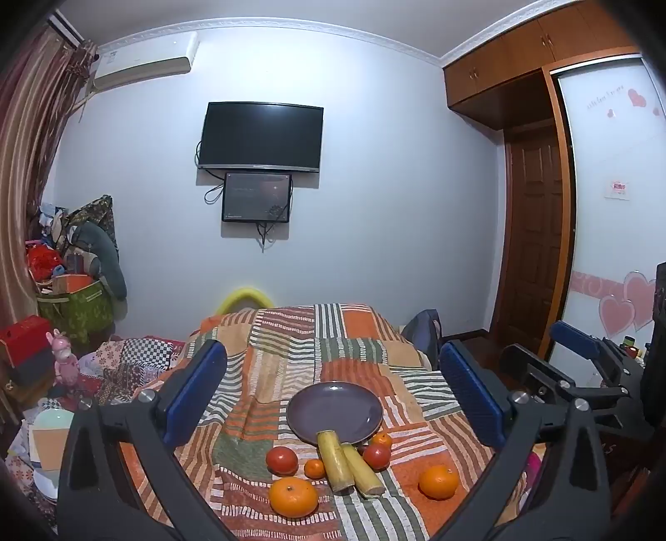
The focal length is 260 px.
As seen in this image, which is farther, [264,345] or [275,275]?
[275,275]

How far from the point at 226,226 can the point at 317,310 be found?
85.4cm

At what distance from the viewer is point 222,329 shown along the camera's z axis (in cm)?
72.9

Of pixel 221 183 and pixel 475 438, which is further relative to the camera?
pixel 221 183

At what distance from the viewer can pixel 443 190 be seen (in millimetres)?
1776

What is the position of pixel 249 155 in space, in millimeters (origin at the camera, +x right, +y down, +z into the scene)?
(-487, -649, 1310)

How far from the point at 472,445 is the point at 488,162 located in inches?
90.35

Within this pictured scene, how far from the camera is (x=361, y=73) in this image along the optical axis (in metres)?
1.45

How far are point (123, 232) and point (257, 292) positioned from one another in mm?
1009

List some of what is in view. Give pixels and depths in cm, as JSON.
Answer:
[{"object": "dark TV", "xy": [261, 137], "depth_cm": 131.0}, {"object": "purple plate", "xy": [334, 412], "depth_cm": 47.1}, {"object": "tomato", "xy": [282, 460], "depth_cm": 30.4}, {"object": "bed", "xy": [291, 333], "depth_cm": 78.5}, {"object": "smaller screen", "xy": [256, 197], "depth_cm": 136.3}]

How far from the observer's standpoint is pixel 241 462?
31.0 centimetres

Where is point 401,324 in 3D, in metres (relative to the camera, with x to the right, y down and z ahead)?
(0.505, 0.429, 1.865)

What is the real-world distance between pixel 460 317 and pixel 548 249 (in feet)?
3.23

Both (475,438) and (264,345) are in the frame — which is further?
(264,345)

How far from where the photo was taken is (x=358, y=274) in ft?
5.56

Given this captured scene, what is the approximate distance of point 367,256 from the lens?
169.1 centimetres

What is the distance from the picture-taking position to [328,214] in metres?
1.57

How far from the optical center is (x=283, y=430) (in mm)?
407
